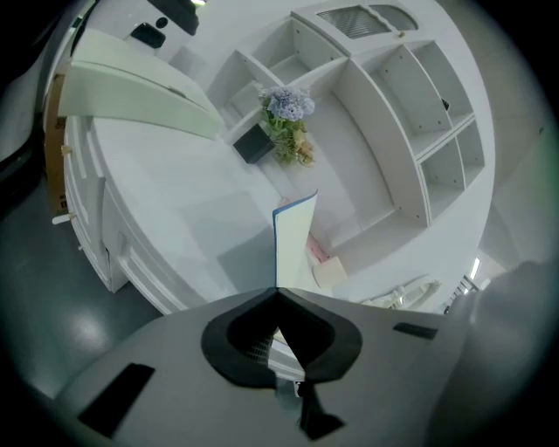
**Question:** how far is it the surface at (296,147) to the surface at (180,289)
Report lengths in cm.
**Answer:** 53.3 cm

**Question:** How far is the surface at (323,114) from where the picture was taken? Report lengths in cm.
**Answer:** 49.0 cm

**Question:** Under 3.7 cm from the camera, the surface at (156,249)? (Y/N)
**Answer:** N

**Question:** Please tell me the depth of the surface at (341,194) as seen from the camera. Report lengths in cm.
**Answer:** 61.8 cm

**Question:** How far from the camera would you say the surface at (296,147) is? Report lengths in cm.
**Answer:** 46.2 cm

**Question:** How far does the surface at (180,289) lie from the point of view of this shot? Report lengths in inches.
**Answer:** 3.6 in

